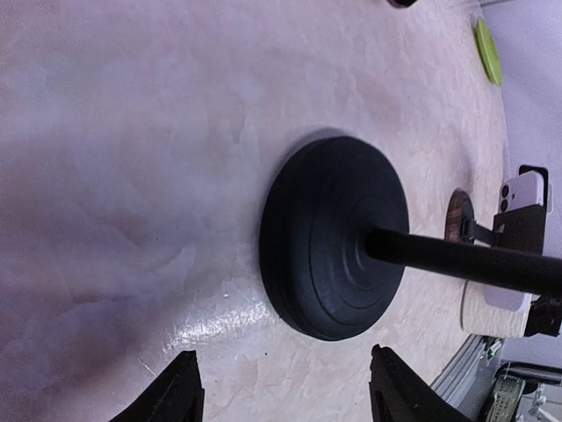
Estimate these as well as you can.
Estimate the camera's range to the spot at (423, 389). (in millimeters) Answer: About 64 mm.
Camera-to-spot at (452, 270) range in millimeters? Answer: About 117 mm.
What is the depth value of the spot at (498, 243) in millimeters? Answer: About 293 mm.
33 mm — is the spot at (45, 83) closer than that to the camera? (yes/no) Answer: No.
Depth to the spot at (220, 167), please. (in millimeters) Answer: About 124 mm.
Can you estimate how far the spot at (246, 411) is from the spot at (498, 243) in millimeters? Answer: About 315 mm.
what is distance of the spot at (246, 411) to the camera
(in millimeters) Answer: About 132 mm.
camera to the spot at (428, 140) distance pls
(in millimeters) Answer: About 251 mm.
